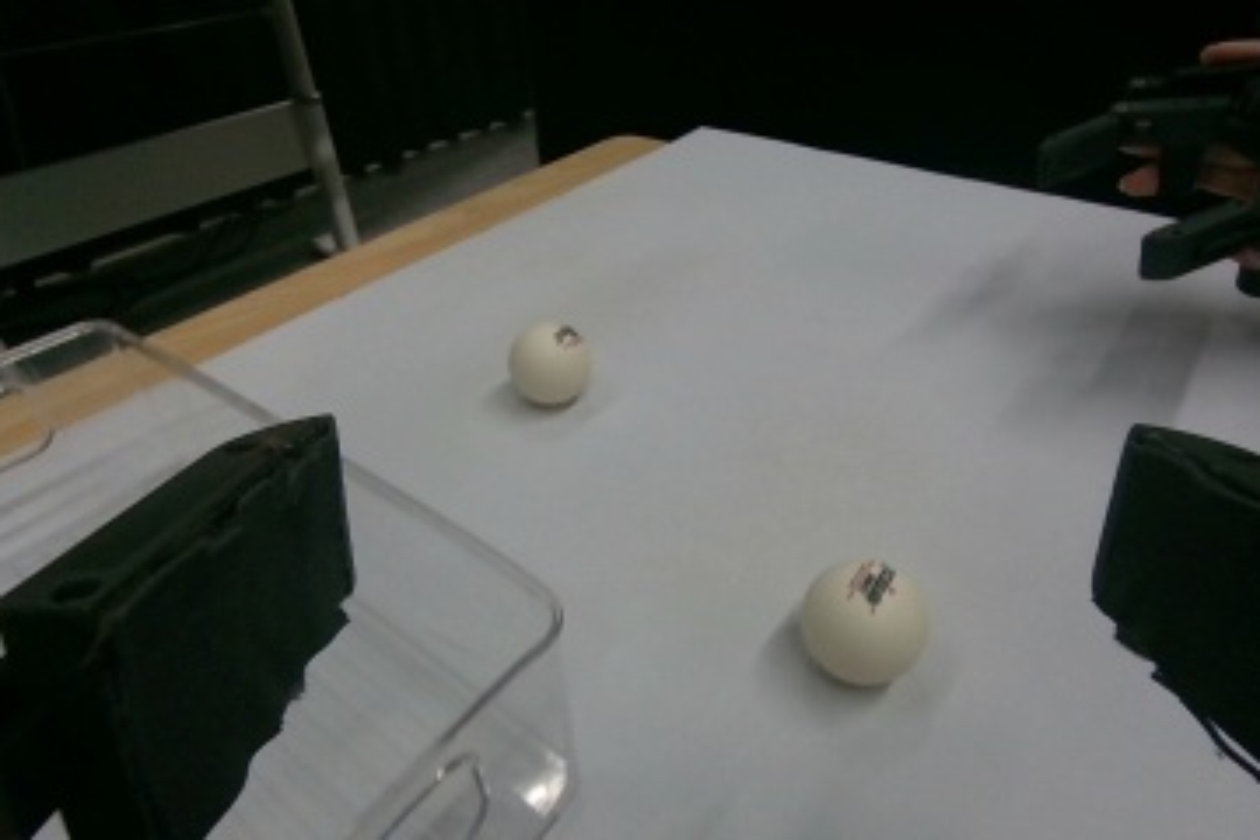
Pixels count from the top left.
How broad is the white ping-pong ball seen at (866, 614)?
3.8 centimetres

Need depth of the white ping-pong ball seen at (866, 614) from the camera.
22.9 centimetres

